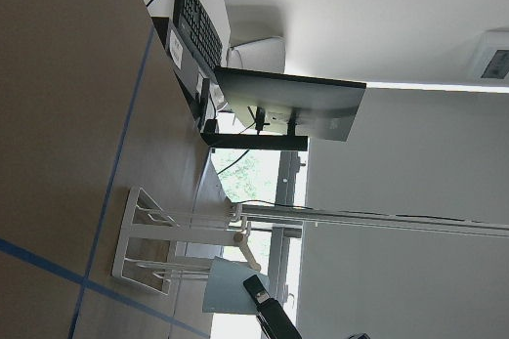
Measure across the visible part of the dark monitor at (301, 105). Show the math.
True span ~ 31.2 cm
Edges: (225, 97), (356, 112)
Span in the image = sqrt((356 - 225)**2 + (112 - 97)**2) = 132 px
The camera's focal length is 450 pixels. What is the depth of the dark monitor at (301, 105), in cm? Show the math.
Depth = focal length * true span / span in the image = 450 * 31.2 / 132 = 106.4 cm
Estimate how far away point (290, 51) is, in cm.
261.5
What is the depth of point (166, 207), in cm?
82.3
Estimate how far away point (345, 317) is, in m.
2.448
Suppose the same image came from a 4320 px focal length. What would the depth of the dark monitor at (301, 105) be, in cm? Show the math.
Depth = focal length * true span / span in the image = 4320 * 31.2 / 132 = 1021.1 cm
